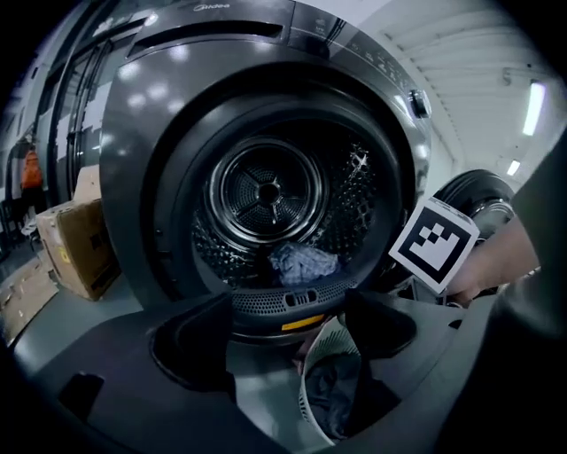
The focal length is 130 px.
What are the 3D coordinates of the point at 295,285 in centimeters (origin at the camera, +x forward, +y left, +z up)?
(29.5, -1.9, -13.6)

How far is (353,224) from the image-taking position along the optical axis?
1.598 feet

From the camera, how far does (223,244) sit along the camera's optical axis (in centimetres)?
56.4

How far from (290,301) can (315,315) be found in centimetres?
6.9

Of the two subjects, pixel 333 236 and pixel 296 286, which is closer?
pixel 296 286

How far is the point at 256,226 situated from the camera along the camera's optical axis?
64.2 cm

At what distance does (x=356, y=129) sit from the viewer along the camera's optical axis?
0.144 metres

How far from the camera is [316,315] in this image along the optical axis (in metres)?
0.265

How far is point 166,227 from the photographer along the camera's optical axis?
12.0cm

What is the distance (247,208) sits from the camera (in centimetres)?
59.8

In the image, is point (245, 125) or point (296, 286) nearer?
point (245, 125)

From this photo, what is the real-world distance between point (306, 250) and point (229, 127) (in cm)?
42.6

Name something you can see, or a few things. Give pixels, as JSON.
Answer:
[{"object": "machine", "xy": [125, 176]}]

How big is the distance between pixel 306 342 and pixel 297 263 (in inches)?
9.46

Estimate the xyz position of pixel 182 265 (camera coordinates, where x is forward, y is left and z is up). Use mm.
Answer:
(140, 132, -48)

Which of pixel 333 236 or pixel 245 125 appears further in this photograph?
pixel 333 236

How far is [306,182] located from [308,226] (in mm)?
223

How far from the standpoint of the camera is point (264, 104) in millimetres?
104
